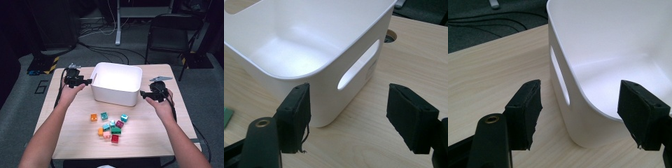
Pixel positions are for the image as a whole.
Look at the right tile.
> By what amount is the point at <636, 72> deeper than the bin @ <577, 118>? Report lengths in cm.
13.3
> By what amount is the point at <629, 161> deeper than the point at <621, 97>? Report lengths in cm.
12.9
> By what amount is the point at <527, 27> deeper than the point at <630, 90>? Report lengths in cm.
125.2
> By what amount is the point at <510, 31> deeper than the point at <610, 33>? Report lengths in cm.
100.1
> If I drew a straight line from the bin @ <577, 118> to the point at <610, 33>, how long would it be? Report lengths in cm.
19.3
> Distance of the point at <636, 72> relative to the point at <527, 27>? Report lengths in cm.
121.8
